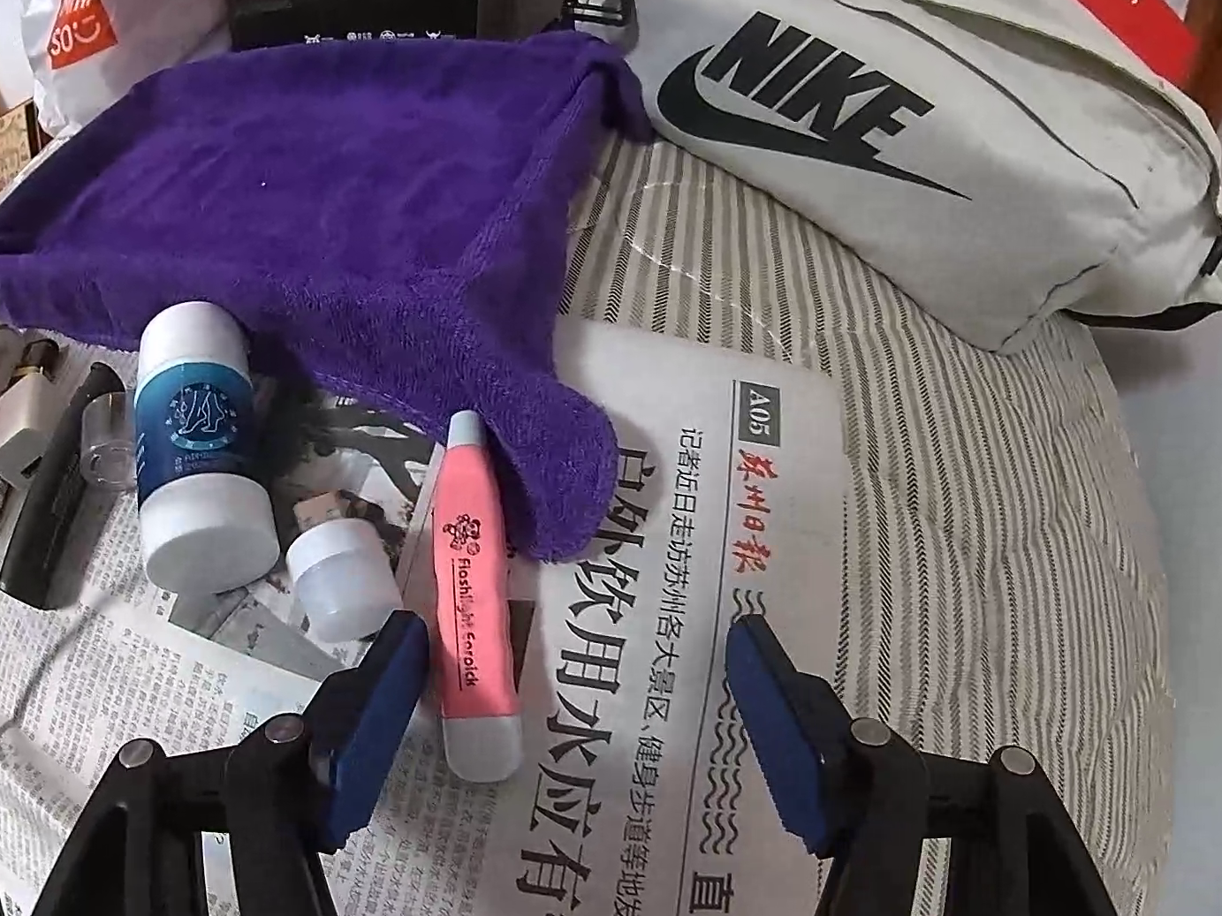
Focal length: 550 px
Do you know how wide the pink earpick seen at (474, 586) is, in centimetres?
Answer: 1.6 cm
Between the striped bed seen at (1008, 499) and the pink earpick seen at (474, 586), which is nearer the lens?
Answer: The pink earpick
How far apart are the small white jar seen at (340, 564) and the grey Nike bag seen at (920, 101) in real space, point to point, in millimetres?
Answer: 246 mm
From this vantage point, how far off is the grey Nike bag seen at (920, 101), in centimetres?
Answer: 13.8 cm
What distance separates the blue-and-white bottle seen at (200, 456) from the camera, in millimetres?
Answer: 101 mm
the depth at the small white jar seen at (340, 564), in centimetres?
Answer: 11.0 cm
